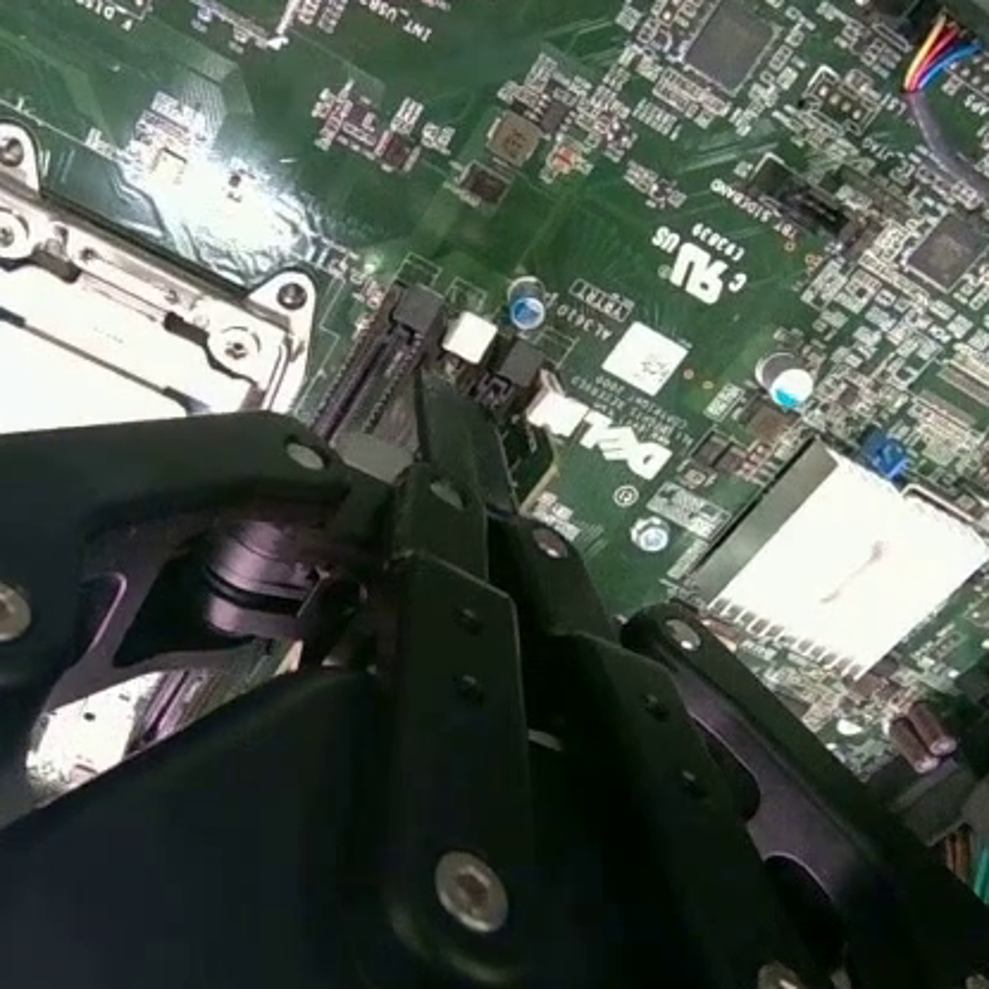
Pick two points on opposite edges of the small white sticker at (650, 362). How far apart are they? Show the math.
Actual span: about 1.3 cm
Endpoints: (617, 343), (671, 374)
Span in pixels = sqrt((671 - 617)^2 + (374 - 343)^2) = 62 px
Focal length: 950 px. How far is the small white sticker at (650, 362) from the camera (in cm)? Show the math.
Distance = focal length * actual span / span in pixels = 950 * 1.3 / 62 = 19.9 cm
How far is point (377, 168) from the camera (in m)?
0.167
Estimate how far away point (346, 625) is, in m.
0.115
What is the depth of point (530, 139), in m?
0.163
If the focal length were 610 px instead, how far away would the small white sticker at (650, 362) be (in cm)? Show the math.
Distance = focal length * actual span / span in pixels = 610 * 1.3 / 62 = 12.8 cm
